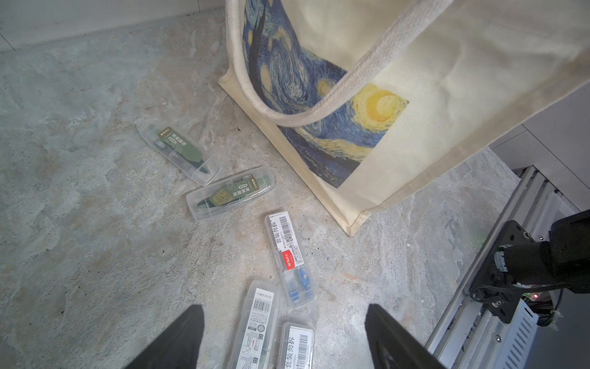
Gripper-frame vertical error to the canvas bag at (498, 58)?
You'd move 3.9 inches up.
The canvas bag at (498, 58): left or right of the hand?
Should be right.
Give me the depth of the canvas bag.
4.8 inches or so.
